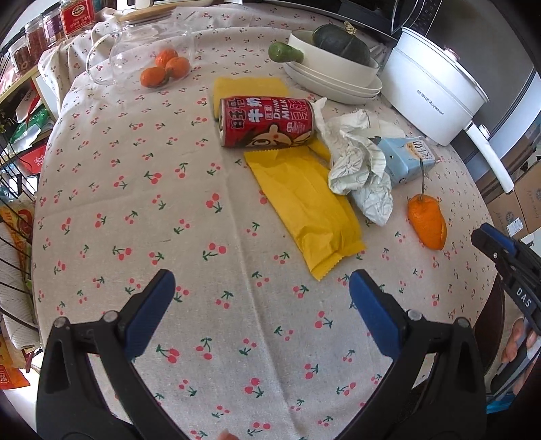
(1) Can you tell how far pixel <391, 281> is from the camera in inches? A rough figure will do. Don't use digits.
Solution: Six inches.
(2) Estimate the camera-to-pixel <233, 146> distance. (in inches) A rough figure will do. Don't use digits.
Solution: Seven inches.
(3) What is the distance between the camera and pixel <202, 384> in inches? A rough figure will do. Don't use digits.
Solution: Four inches.
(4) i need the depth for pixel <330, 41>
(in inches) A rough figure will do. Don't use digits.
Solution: Eight inches.
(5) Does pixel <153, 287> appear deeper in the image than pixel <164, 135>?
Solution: No.
